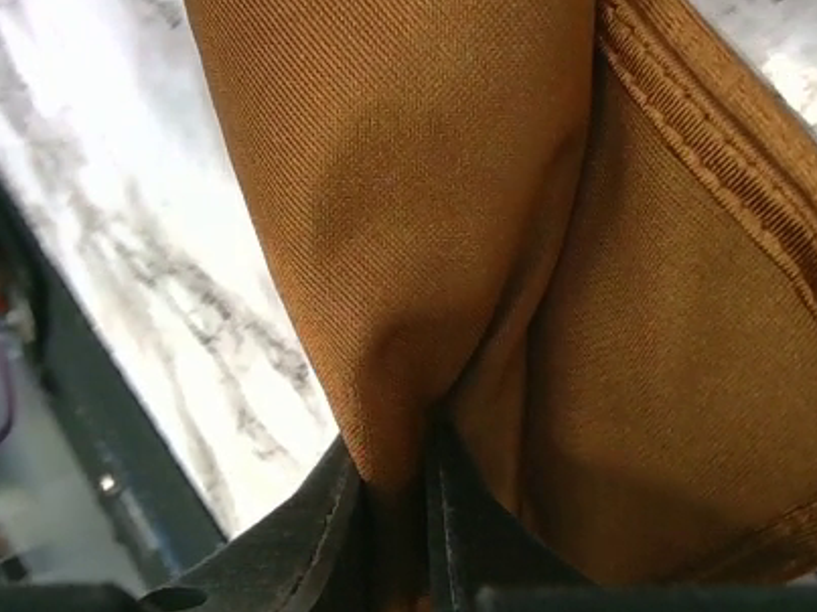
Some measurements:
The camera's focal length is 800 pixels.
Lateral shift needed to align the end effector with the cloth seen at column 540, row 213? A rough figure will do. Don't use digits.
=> Right: two centimetres
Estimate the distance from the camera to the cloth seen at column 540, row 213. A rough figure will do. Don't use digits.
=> Eleven centimetres
